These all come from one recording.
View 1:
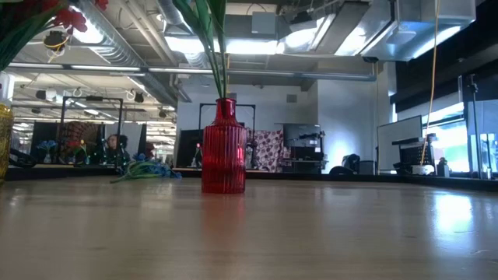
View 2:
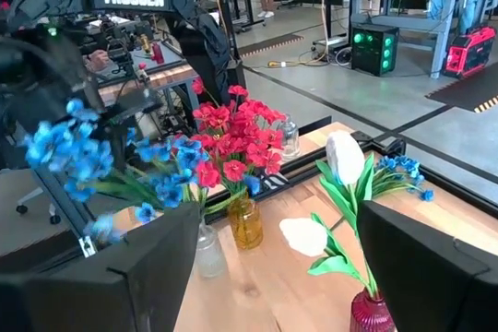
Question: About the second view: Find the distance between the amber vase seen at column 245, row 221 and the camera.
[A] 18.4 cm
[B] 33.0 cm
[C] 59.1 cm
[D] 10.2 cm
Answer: C

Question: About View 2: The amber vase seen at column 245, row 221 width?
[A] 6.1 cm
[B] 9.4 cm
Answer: A

